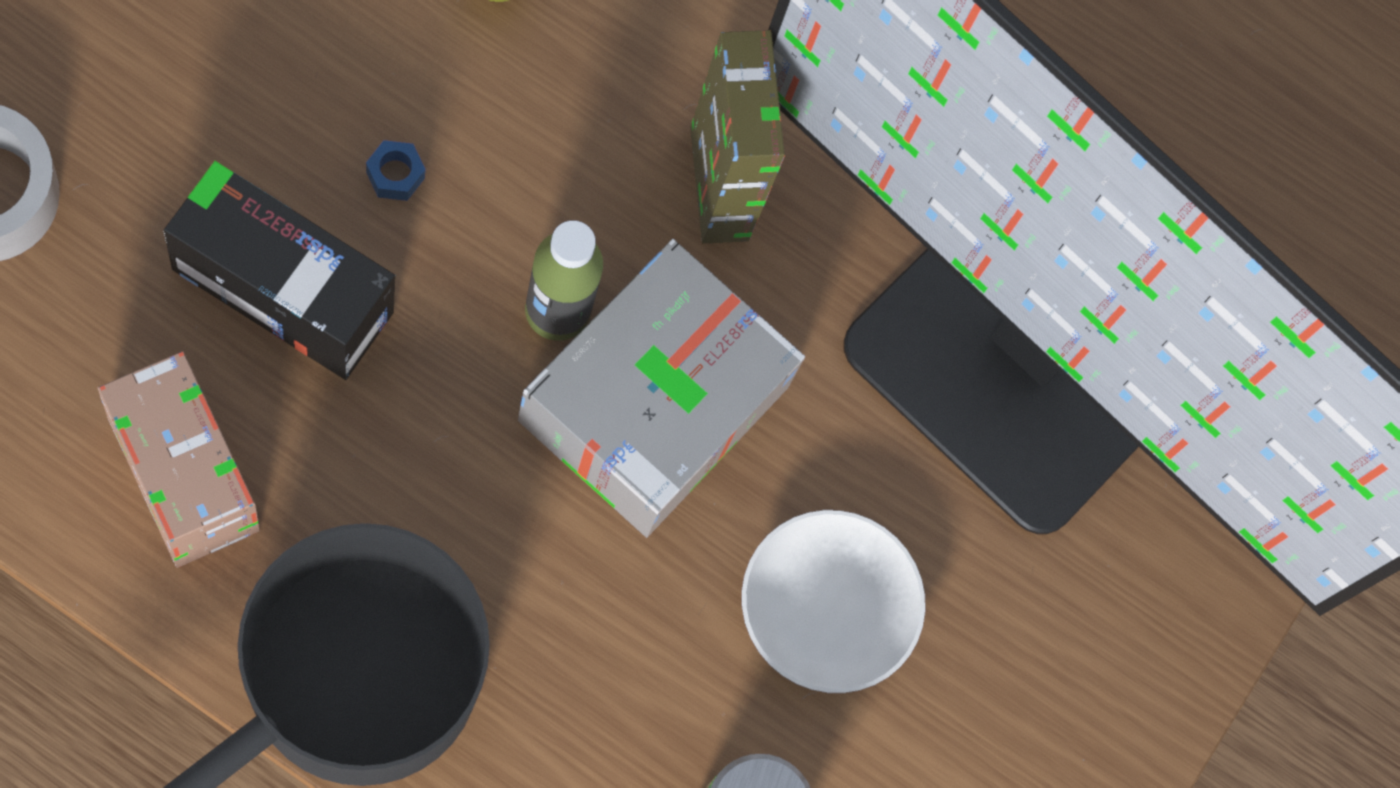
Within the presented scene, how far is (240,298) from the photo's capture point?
1.92 metres

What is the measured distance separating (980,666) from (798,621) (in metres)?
0.14

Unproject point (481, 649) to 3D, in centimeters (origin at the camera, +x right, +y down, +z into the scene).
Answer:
(-15.2, 17.8, 184.3)

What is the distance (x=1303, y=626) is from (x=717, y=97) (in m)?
1.09

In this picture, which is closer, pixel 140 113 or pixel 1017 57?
pixel 1017 57

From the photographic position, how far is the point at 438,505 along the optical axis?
1.93 meters

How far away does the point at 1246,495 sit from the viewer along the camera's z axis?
1851 mm

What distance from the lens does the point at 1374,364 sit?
158.9cm

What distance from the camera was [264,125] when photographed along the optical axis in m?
2.00

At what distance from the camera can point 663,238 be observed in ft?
6.60

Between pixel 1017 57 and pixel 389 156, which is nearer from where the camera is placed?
pixel 1017 57

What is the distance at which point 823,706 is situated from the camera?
1.93 meters

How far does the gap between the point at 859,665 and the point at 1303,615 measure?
916 mm

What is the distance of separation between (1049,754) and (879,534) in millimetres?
203

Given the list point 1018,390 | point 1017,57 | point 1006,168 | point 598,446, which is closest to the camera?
point 1017,57

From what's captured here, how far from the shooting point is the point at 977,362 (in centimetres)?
200.3

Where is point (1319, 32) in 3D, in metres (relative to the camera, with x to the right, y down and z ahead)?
(0.497, -0.290, 2.128)
